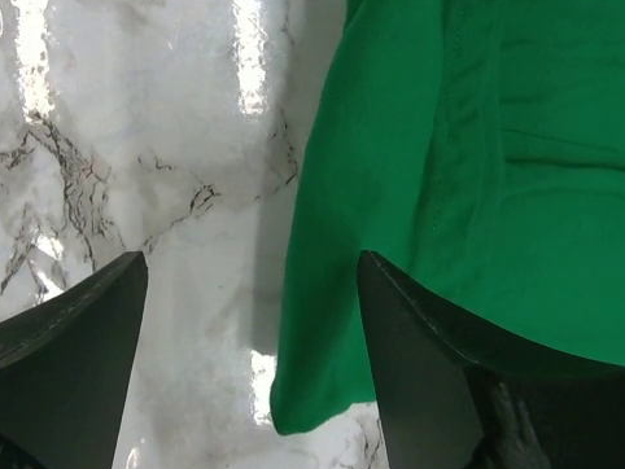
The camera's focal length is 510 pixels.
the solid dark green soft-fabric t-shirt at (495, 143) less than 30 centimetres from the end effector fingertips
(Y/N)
Y
